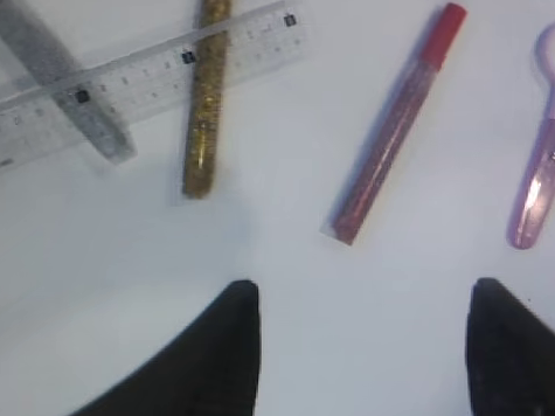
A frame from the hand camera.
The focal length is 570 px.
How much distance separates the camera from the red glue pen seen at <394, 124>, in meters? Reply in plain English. The z-distance from the camera to the red glue pen seen at <394, 124> is 0.283 meters.
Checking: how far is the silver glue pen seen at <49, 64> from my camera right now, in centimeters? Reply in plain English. The z-distance from the camera to the silver glue pen seen at <49, 64> is 26.8 centimeters.
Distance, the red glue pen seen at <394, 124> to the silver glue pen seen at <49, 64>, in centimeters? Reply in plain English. The distance of the red glue pen seen at <394, 124> from the silver glue pen seen at <49, 64> is about 16.3 centimeters.
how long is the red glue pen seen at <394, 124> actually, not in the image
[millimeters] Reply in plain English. The length of the red glue pen seen at <394, 124> is about 130 millimeters.
